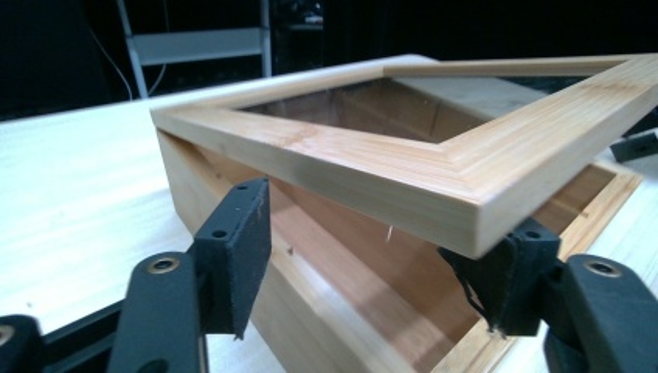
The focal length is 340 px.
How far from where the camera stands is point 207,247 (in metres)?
0.071

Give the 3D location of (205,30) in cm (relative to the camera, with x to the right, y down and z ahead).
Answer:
(-73.1, -92.5, 198.2)

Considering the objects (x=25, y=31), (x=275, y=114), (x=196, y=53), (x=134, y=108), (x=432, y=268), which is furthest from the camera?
(x=196, y=53)

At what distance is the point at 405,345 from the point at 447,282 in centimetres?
4.4

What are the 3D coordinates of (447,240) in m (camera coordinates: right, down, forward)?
(0.024, 0.011, 0.069)

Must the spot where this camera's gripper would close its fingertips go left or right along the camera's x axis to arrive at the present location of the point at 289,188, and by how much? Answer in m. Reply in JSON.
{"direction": "left", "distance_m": 0.044}

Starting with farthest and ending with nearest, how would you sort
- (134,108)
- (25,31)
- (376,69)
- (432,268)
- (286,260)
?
(25,31), (134,108), (376,69), (432,268), (286,260)

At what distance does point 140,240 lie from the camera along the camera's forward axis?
247 millimetres

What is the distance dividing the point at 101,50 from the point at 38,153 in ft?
6.089

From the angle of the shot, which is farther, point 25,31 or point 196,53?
point 196,53

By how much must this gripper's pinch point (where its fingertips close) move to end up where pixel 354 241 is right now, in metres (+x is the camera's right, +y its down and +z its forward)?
(0.009, 0.032, 0.129)

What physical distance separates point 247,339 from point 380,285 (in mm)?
89

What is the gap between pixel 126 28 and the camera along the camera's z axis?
1.669m

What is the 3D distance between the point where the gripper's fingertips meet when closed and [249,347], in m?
0.121

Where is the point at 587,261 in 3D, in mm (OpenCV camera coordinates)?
(51, 15, 66)

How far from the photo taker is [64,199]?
0.278 m

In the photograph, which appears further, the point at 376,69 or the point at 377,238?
the point at 376,69

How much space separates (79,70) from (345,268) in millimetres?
1957

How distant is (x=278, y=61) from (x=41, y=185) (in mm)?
2324

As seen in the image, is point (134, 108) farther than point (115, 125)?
Yes

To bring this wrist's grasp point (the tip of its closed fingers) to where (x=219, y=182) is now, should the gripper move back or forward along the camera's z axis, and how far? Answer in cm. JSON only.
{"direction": "forward", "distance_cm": 6.9}

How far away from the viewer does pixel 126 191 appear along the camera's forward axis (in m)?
0.293

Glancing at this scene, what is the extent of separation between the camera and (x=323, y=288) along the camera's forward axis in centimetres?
12.7

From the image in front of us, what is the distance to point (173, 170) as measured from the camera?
0.234 metres

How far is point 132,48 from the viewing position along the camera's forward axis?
173.7cm

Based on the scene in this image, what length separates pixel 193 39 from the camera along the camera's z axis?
195.4 centimetres

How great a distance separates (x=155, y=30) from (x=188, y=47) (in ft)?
0.603
